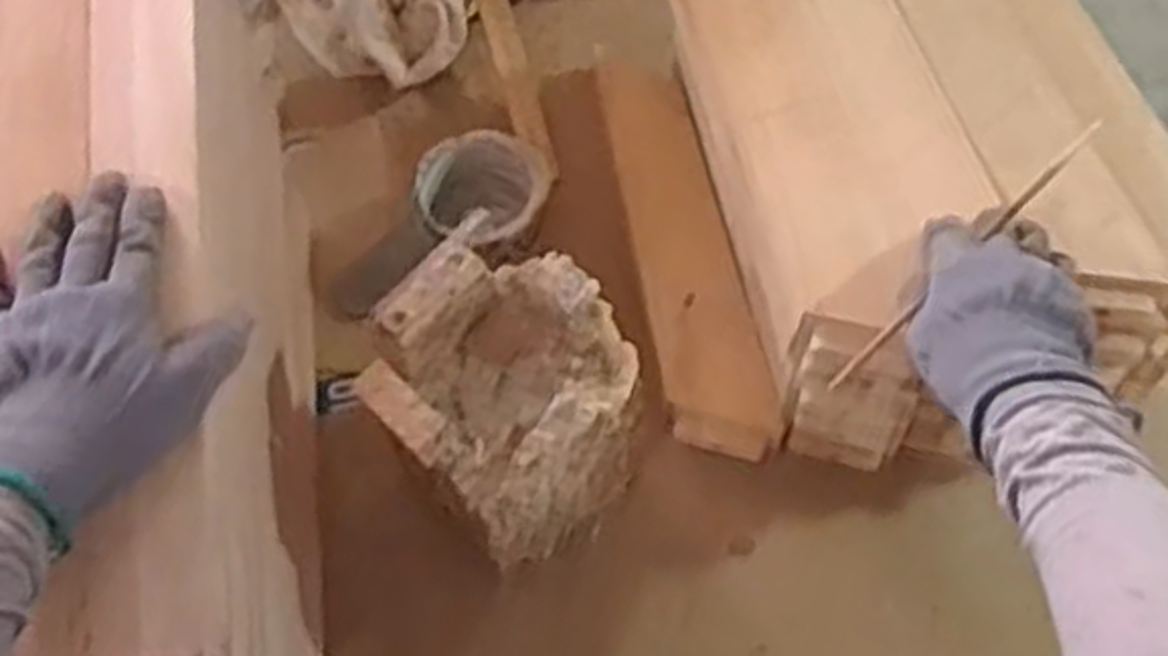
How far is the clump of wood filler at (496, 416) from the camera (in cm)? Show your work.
Edge pixels: (411, 272), (611, 506)
Real size ≈ 16.9 cm
Size in pixels = √((611 − 411)² + (506 − 272)²) = 308 px
Focal length ≈ 1280 px
Depth = focal length × real size / size in pixels = 1280 × 16.9 / 308 = 70.2 cm
